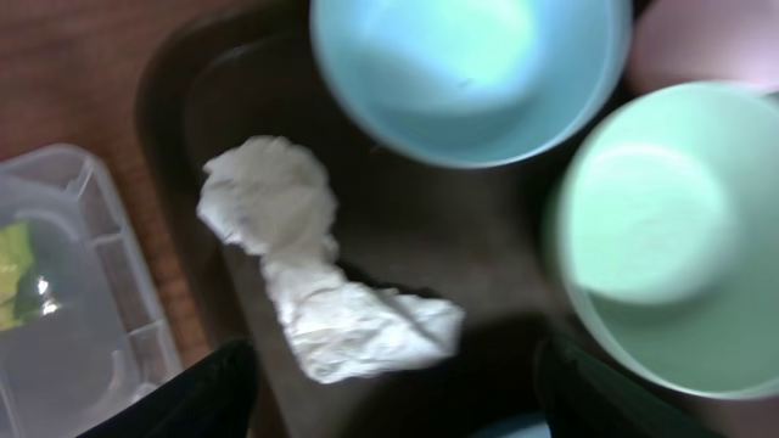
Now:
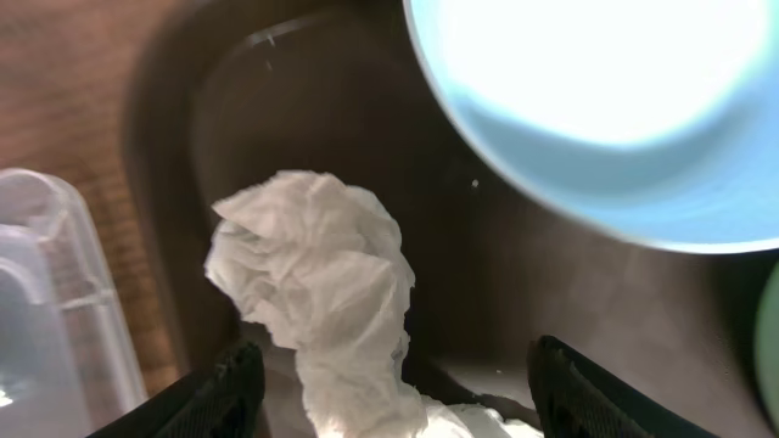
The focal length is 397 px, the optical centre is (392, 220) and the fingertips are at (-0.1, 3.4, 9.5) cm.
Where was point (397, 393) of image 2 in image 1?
[325, 272]
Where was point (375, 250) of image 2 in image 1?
[309, 184]
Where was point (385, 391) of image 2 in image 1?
[317, 271]
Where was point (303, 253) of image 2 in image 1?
[265, 188]
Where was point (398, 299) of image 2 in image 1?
[323, 213]
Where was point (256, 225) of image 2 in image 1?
[234, 174]
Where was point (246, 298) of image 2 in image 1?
[227, 226]
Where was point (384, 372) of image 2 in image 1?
[316, 261]
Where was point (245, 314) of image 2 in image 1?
[227, 237]
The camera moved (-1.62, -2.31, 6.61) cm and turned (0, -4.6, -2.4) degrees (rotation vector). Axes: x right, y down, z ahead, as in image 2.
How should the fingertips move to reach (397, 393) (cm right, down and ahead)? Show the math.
Match in image 1: (325, 272)
Lens distortion: small
Without the rotation = (325, 272) rotated by (0, 4.6, 2.4) degrees = (355, 269)
Parallax in y = 269 − 393 = -124 px
Pixels from centre = 269 − 220 = 49 px
Depth = (focal length × move down − pixels from centre × move ahead) ÷ parallax = (397 × (-2.31) − 49 × 6.61) ÷ (-124) = (-917.07 − 323.89) ÷ (-124) = -1240.96 ÷ (-124) = 10.0 cm
Right of the camera = (x − centre x) × depth ÷ focal length = (397 − 392) × 10.0 ÷ 397 = 0.1 cm
Down from the camera = (y − centre y) × depth ÷ focal length = (393 − 220) × 10.0 ÷ 397 = 4.4 cm
From the fingertips = (right, down, depth) − fingertips = (0.1, 4.4, 10.0) − (-0.1, 3.4, 9.5) = (0.2, 1.0, 0.5) cm
Would the fingertips close on that exact spot? maybe
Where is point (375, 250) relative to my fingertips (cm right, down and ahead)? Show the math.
Match in image 1: (309, 184)
Lens distortion: small
Without the rotation = (309, 184) rotated by (0, 4.6, 2.4) degrees = (343, 182)
Parallax in y = 182 − 250 = -68 px
Pixels from centre = 182 − 220 = -38 px
Depth = (focal length × move down − pixels from centre × move ahead) ÷ parallax = (397 × (-2.31) − (-38) × 6.61) ÷ (-68) = (-917.07 − (-251.18)) ÷ (-68) = -665.89 ÷ (-68) = 9.8 cm
Right of the camera = (x − centre x) × depth ÷ focal length = (375 − 392) × 9.8 ÷ 397 = -0.4 cm
Down from the camera = (y − centre y) × depth ÷ focal length = (250 − 220) × 9.8 ÷ 397 = 0.7 cm
From the fingertips = (right, down, depth) − fingertips = (-0.4, 0.7, 9.8) − (-0.1, 3.4, 9.5) = (-0.3, -2.7, 0.3) cm
Would the fingertips close on that exact spot? no
